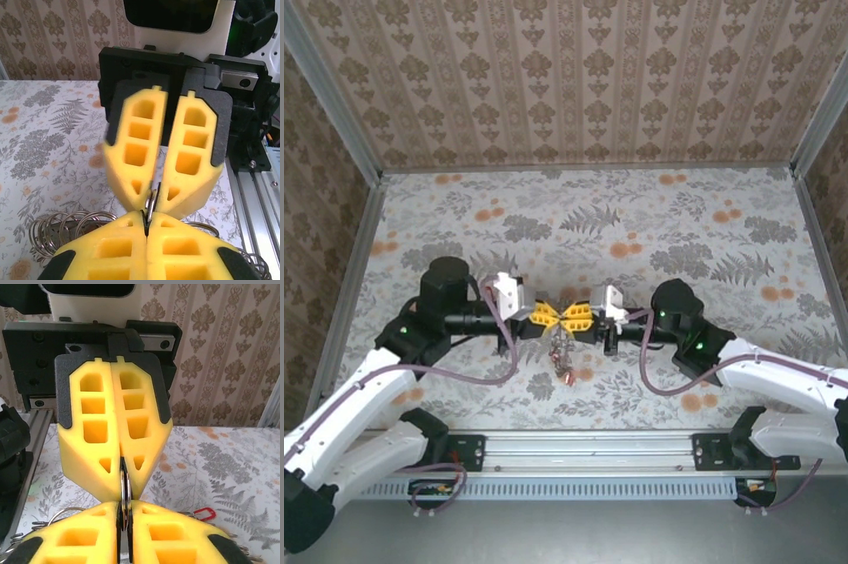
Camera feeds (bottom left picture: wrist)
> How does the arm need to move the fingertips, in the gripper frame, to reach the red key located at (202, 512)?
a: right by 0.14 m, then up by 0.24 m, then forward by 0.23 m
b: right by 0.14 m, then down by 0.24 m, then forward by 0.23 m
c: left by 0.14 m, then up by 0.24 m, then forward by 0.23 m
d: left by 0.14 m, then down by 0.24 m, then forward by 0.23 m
b
